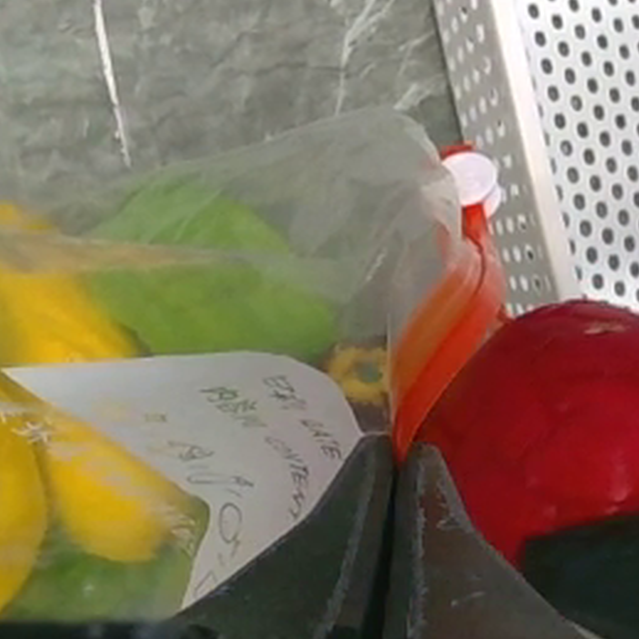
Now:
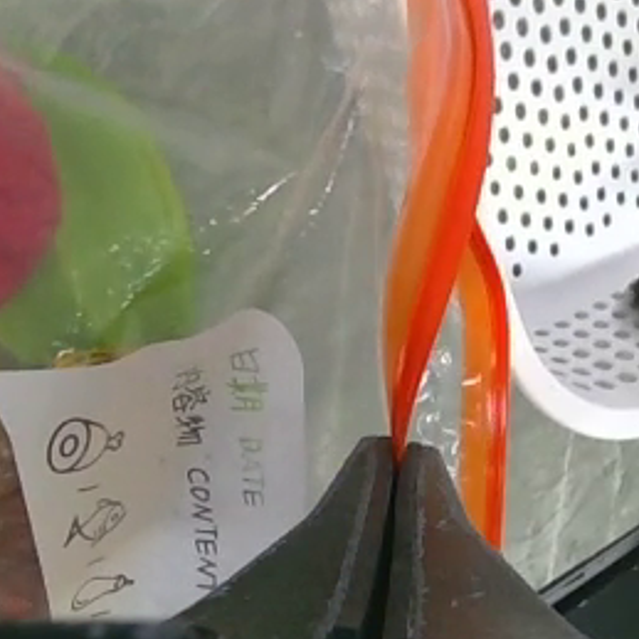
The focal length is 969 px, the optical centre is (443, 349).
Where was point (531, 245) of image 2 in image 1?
out of view
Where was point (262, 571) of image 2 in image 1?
on the gripper
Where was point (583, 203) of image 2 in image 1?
out of view
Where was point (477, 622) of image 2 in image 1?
on the gripper
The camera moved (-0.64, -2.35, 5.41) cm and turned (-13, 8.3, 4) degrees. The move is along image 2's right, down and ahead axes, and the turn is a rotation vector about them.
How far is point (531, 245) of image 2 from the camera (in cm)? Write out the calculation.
Match in image 1: out of view, so can't triangulate
Depth ≈ 40.0 cm
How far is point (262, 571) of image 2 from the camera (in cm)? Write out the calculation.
Match in image 1: it moves with the camera, so can't triangulate
Depth ≈ 9.3 cm
